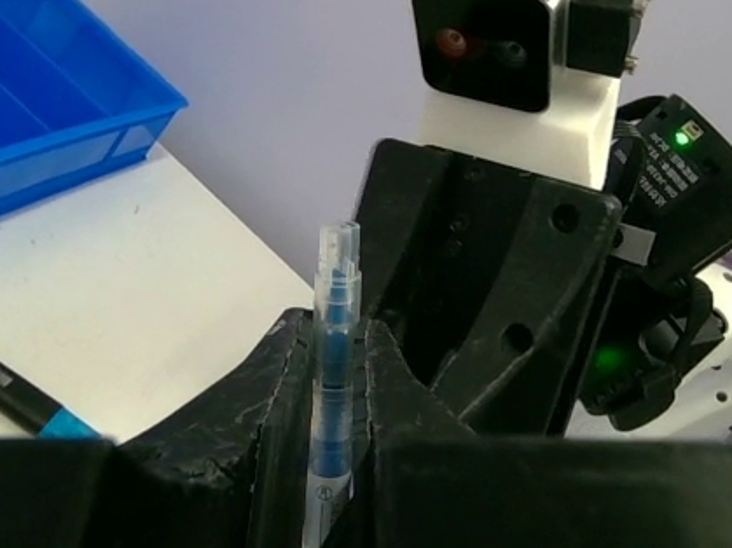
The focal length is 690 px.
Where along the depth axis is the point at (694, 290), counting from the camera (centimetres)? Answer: 29.1 centimeters
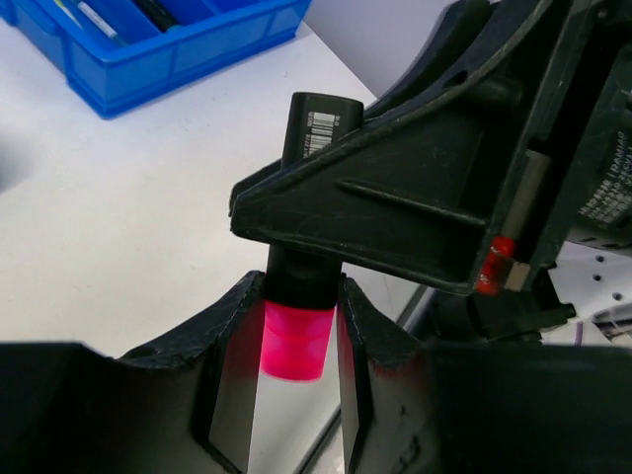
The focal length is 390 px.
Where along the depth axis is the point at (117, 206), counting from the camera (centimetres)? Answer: 36.1 centimeters
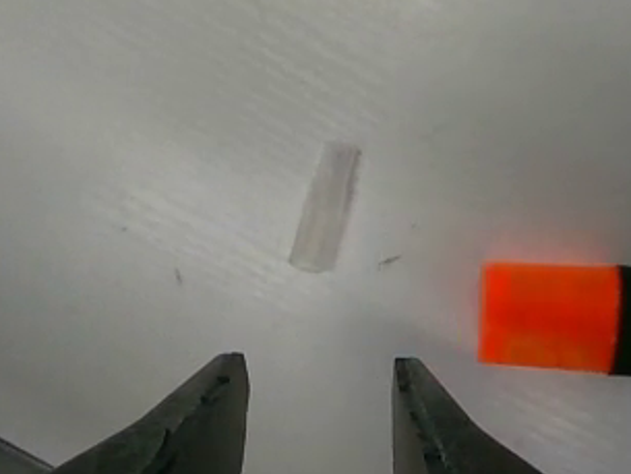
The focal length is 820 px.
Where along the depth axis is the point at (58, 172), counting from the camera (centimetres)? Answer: 22.5 centimeters
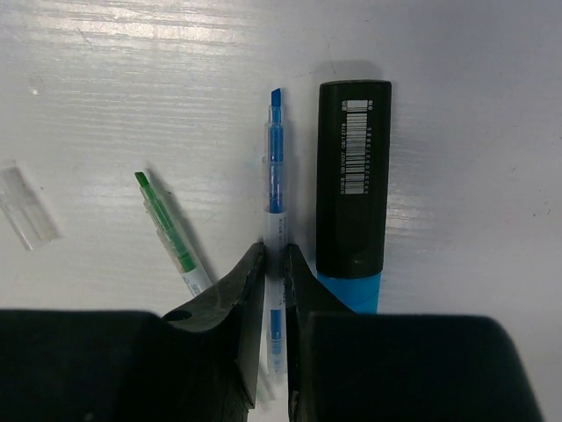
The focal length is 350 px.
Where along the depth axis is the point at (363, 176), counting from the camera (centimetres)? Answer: 12.1 centimeters
